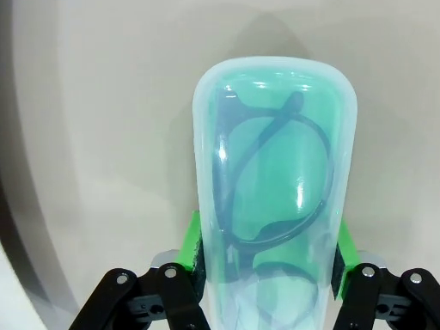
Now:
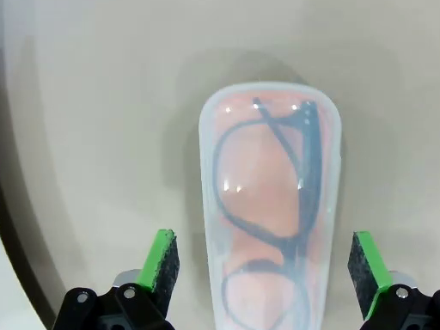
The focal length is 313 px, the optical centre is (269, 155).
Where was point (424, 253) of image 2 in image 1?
[432, 175]
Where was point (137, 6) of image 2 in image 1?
out of view
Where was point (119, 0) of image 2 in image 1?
out of view
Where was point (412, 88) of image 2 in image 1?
out of view
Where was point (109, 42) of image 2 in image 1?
out of view
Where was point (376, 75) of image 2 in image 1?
out of view
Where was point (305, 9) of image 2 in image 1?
out of view
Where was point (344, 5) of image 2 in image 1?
out of view
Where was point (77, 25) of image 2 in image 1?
out of view
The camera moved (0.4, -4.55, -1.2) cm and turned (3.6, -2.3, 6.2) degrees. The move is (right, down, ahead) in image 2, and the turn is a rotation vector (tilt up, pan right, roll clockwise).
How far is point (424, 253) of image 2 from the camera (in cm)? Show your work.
Match in image 1: (432, 175)
Lens distortion: too large to triangulate
Depth ≈ 15.7 cm
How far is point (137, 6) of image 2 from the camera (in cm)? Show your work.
Match in image 1: out of view, so can't triangulate
Depth ≈ 15.2 cm
